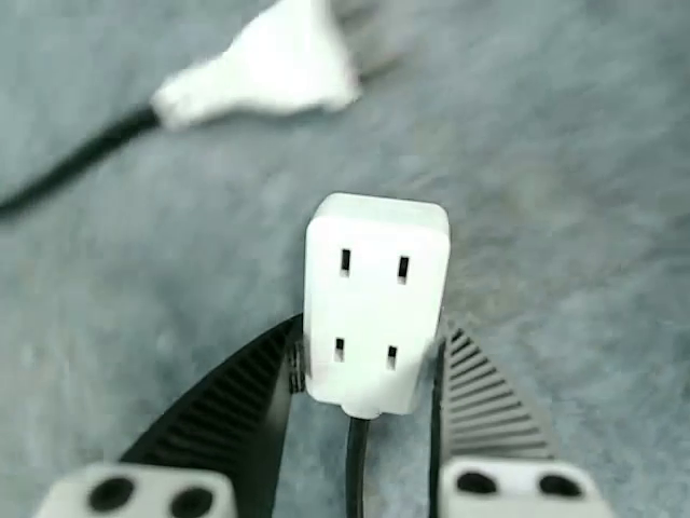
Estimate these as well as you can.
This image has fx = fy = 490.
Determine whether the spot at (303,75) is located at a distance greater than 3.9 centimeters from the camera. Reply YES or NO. YES.
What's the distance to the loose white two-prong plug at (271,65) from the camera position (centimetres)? 9.5 centimeters.
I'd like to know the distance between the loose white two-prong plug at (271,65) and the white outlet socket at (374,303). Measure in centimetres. 5.4 centimeters.
